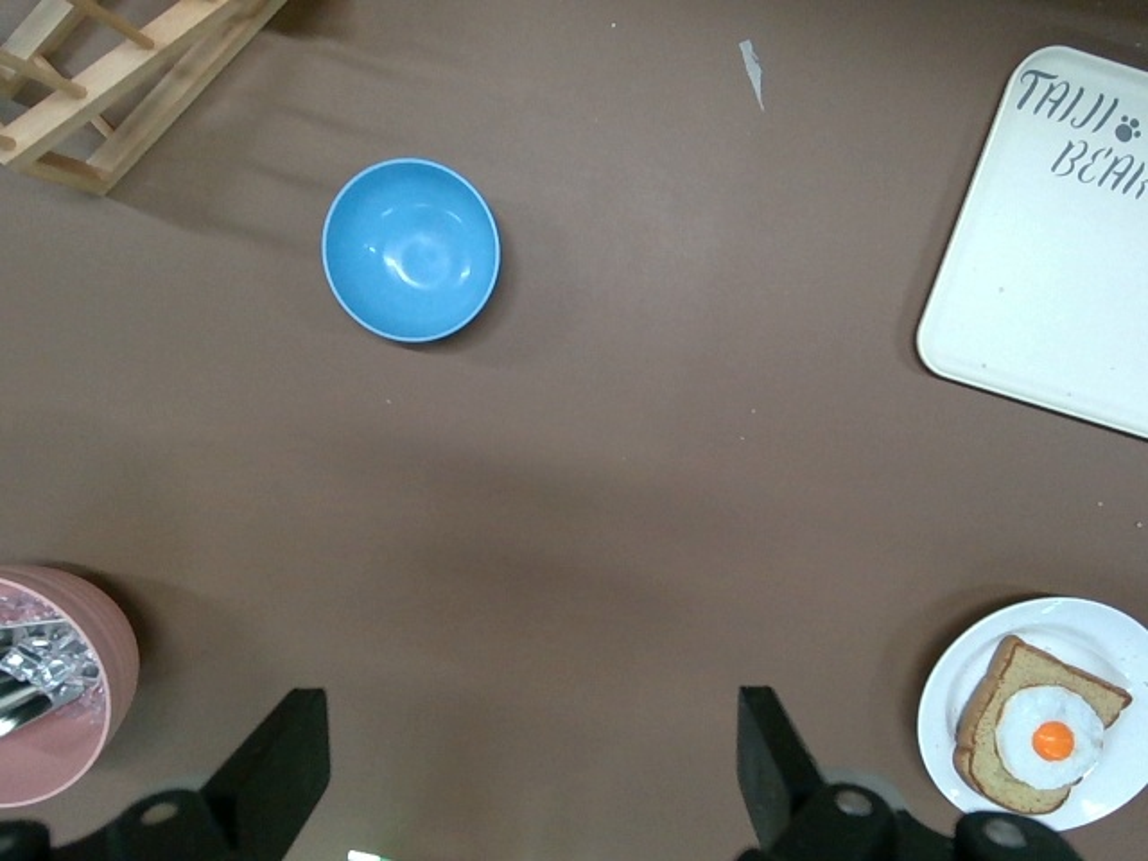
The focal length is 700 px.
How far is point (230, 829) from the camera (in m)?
0.111
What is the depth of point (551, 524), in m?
0.602
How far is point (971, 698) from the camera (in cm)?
61.4
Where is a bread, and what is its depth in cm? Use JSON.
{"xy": [1017, 664], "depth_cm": 57.4}
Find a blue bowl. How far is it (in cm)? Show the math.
Location: (408, 232)
Opposite edges: (411, 158), (411, 341)
Apparent span = 341 - 158 = 183 px
True span: about 13.6 cm
Distance from the camera = focal length * true span / apparent span = 700 * 13.6 / 183 = 52.0 cm
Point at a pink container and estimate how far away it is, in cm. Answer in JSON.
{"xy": [49, 752], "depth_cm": 59.1}
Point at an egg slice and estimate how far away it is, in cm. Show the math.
Location: (1050, 734)
Opposite edges: (1002, 714), (1096, 761)
Apparent span = sqrt((1096 - 1002)^2 + (761 - 714)^2) = 105 px
True span: about 8.4 cm
Distance from the camera = focal length * true span / apparent span = 700 * 8.4 / 105 = 56.0 cm
